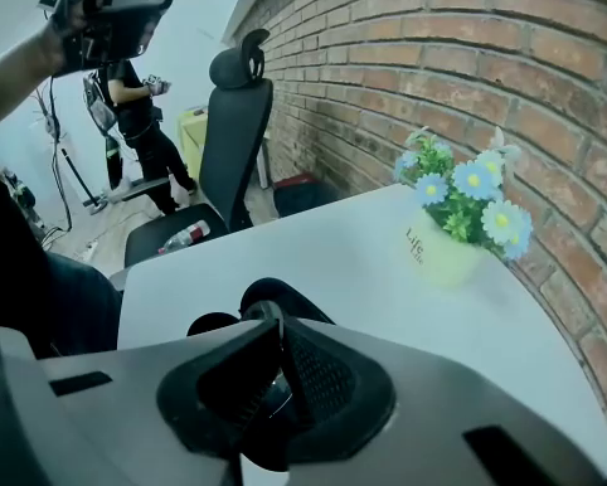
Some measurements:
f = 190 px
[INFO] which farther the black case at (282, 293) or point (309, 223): point (309, 223)
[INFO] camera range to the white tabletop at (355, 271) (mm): 265
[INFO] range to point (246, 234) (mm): 312
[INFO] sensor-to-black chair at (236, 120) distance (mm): 483
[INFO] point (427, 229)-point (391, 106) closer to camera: point (427, 229)
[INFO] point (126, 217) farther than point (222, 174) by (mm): 940
